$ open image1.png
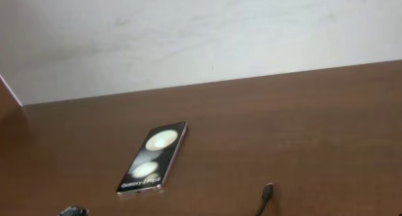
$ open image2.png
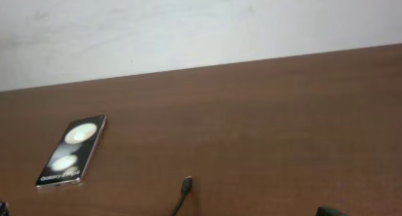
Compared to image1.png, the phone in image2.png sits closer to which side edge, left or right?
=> left
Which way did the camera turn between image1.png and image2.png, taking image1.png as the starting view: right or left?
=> right
